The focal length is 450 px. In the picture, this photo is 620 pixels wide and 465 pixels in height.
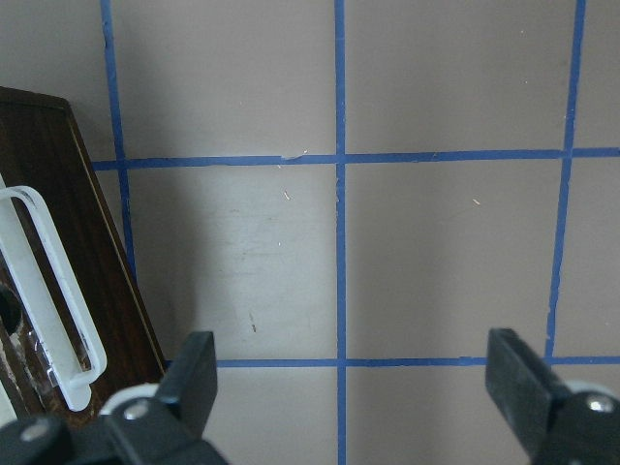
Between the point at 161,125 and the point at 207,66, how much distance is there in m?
0.08

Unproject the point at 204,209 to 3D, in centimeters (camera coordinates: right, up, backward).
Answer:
(-12.2, 2.3, -48.9)

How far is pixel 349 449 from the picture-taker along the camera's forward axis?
0.55 m

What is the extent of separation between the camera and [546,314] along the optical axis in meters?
0.51

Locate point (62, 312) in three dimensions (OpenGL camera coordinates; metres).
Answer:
(-0.208, -0.067, -0.369)

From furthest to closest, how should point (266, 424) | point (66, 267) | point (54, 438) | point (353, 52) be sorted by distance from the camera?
point (266, 424) → point (353, 52) → point (66, 267) → point (54, 438)

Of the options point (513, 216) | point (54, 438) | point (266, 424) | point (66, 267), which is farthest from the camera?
point (266, 424)

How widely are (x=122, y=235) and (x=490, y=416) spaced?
1.541 ft

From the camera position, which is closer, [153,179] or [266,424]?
[153,179]

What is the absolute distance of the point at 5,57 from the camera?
0.46 meters

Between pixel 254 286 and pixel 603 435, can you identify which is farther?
pixel 254 286

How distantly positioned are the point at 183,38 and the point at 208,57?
0.03m

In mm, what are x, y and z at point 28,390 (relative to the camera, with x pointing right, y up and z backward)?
(-204, -113, -319)

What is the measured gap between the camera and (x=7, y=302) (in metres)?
0.32

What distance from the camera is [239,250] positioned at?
1.634 feet

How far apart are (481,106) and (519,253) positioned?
163 millimetres

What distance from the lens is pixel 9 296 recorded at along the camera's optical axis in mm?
324

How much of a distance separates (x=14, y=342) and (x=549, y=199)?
499 mm

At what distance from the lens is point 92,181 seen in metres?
0.47

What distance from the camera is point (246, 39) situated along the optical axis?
45.1 centimetres

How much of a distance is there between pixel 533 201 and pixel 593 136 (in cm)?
8.7

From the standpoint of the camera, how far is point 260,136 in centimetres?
47.1

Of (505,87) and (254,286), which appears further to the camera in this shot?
(254,286)
